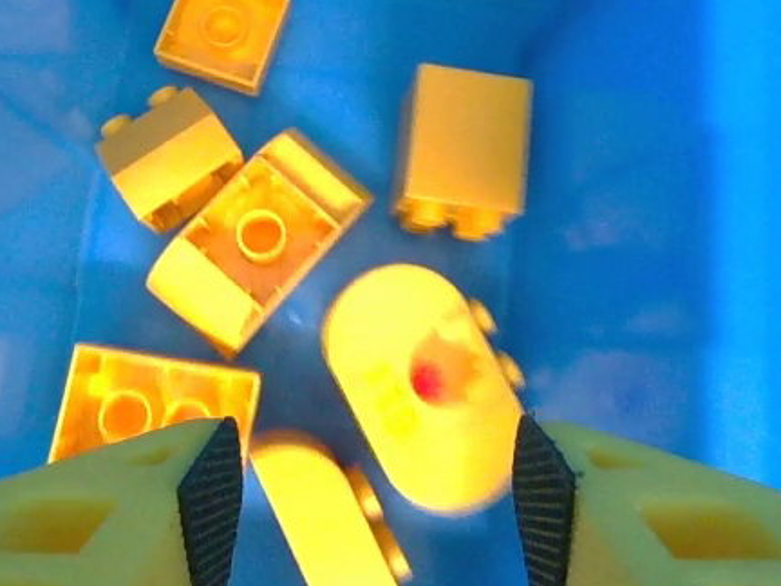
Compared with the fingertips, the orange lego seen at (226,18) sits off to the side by 5 cm left.
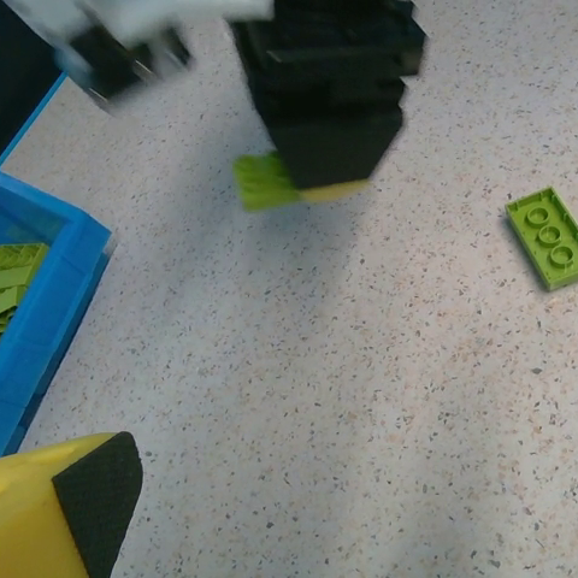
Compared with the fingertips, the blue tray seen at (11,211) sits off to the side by 29 cm left.
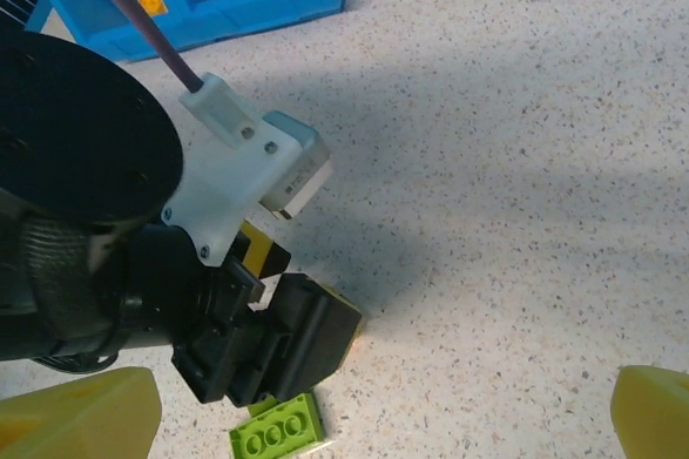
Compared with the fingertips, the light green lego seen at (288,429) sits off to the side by 6 cm left.
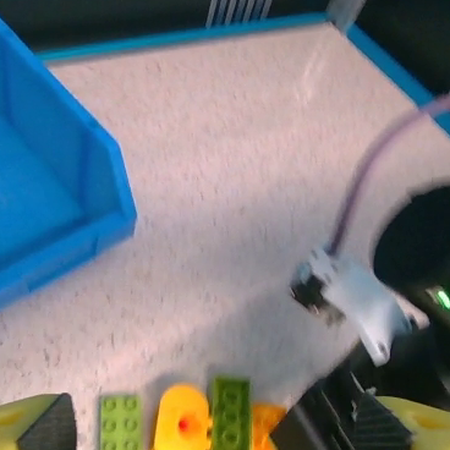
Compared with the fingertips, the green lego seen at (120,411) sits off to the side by 7 cm left.
